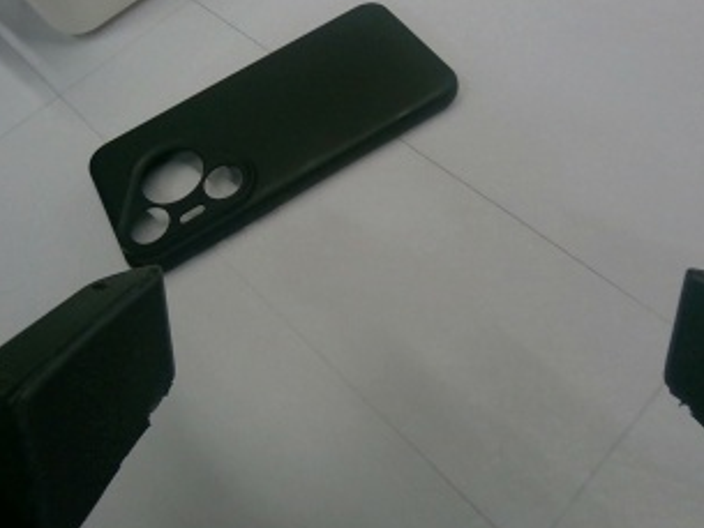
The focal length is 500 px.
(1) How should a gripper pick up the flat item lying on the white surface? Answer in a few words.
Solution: Grip gently across its long sides.
(2) Where along the depth axis is the point at (647, 102), counting from the camera? No need to be exact.
Solution: approximately 21cm
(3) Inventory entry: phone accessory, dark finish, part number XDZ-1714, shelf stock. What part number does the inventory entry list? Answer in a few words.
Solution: XDZ-1714
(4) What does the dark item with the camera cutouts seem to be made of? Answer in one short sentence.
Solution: It seems to be made of matte plastic or silicone.
(5) distance camera the phone case seen at (275, 130)
No need to be exact.
Solution: approximately 22cm
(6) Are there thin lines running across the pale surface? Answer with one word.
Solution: Yes
